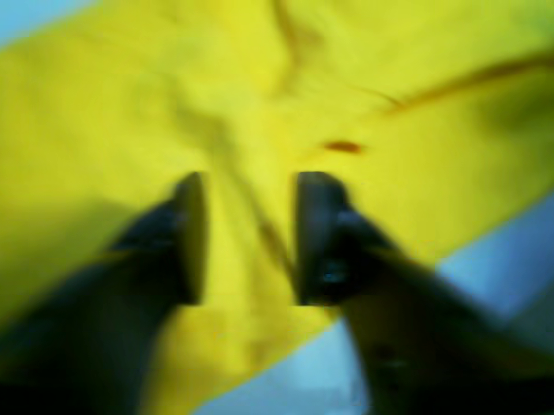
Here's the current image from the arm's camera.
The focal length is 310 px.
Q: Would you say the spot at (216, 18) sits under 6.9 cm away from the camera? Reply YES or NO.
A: NO.
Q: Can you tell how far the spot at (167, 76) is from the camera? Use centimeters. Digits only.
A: 15.3
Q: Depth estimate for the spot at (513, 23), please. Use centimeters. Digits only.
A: 18.3
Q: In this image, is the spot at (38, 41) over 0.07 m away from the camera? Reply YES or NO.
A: YES.
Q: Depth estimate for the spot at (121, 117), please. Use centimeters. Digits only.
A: 14.6
